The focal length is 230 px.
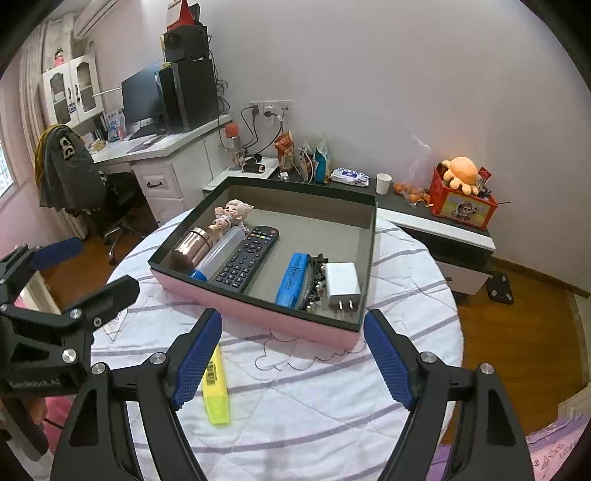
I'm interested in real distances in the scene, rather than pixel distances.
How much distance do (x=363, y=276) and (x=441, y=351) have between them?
0.143m

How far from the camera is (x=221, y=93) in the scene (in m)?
1.031

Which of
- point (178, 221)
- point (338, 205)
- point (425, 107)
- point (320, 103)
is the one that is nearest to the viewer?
point (338, 205)

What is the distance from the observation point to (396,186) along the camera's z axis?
1.018 m

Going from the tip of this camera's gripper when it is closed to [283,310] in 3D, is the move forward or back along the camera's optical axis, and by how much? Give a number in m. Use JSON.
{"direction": "forward", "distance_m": 0.092}

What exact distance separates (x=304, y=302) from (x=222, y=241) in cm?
15.8

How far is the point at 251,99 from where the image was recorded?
1.032m

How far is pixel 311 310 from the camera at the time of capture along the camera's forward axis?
0.268 m

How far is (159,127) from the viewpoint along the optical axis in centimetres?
105.7

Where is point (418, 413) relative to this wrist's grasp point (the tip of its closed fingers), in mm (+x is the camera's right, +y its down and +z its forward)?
(38, 12, -81)

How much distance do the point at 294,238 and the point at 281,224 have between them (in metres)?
0.043

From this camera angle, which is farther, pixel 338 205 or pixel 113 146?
pixel 113 146

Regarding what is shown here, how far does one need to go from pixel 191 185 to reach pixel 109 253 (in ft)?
3.615

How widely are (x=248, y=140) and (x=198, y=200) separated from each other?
46.6 centimetres

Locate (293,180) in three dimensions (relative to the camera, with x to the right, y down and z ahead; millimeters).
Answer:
(12, -374, 1124)

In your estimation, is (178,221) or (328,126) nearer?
(178,221)

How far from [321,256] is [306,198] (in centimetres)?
12.3

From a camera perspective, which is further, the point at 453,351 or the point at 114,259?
the point at 114,259

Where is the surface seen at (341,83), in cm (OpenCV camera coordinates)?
(23.4, -80.0, 84.0)

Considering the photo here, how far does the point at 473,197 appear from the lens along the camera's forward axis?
0.753 meters

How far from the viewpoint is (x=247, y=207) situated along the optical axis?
370mm

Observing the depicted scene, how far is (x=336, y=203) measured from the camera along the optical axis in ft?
1.232

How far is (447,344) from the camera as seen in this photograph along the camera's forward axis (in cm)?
22.1

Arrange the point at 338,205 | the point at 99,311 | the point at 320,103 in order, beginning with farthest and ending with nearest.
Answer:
the point at 320,103 > the point at 338,205 > the point at 99,311

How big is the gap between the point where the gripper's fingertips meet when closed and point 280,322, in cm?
11.7

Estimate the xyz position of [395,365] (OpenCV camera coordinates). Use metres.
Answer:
(0.041, 0.044, 0.075)

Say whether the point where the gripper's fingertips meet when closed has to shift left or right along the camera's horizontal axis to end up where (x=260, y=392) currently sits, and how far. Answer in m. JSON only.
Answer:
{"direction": "left", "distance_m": 0.034}
